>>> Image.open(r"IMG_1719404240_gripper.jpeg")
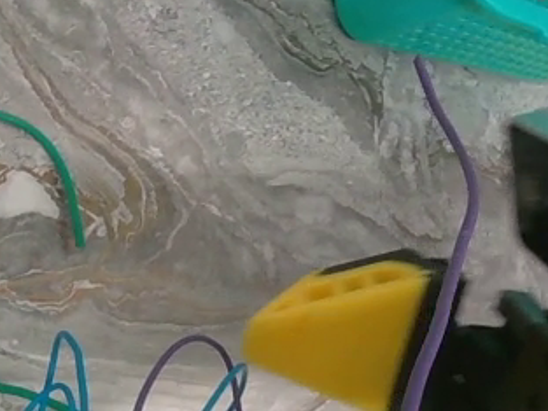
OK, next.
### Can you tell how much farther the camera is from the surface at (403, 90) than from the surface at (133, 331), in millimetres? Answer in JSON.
{"value_mm": 136}

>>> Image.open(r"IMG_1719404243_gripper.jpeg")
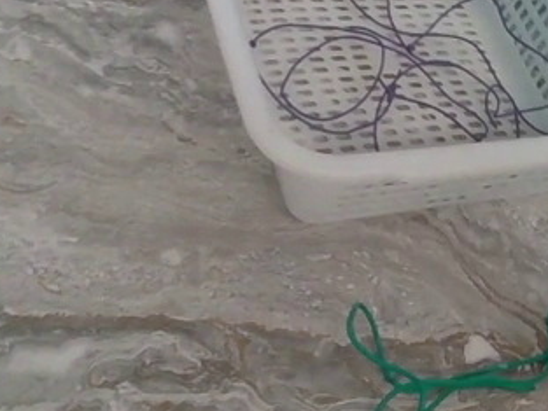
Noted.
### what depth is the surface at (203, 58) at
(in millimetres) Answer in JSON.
{"value_mm": 473}

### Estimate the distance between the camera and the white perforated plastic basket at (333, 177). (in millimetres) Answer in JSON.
{"value_mm": 299}

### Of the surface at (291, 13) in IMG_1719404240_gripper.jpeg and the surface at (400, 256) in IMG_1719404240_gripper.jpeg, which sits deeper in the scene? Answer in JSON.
{"value": "surface at (291, 13) in IMG_1719404240_gripper.jpeg"}

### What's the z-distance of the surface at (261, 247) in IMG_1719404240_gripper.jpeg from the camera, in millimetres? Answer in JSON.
{"value_mm": 314}

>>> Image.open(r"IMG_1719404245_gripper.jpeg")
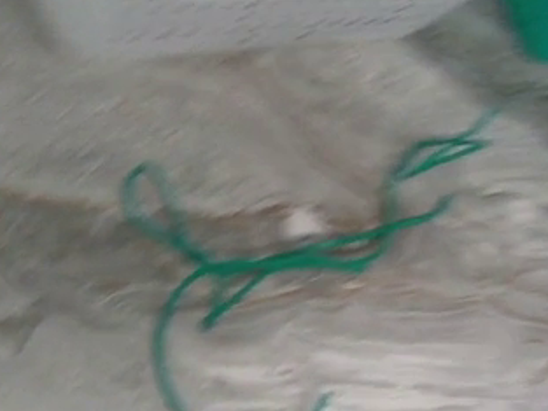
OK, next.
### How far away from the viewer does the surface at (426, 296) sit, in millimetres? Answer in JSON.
{"value_mm": 336}

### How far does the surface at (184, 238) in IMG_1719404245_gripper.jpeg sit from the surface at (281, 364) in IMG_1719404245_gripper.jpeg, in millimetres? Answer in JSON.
{"value_mm": 70}

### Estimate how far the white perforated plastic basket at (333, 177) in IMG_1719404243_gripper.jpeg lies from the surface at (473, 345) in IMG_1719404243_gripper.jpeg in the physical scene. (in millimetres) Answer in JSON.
{"value_mm": 147}

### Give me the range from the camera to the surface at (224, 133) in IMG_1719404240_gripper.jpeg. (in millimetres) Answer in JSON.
{"value_mm": 320}

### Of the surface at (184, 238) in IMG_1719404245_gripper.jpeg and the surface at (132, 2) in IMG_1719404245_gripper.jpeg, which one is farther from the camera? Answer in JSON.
{"value": "surface at (184, 238) in IMG_1719404245_gripper.jpeg"}

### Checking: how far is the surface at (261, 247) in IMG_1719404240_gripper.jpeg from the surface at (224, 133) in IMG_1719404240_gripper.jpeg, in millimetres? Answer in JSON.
{"value_mm": 54}

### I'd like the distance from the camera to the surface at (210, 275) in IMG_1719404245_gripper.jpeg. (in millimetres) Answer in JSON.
{"value_mm": 310}

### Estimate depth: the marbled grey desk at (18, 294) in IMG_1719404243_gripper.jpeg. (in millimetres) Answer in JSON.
{"value_mm": 365}

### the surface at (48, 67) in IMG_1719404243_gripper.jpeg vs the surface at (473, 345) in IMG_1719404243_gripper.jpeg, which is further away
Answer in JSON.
{"value": "surface at (48, 67) in IMG_1719404243_gripper.jpeg"}

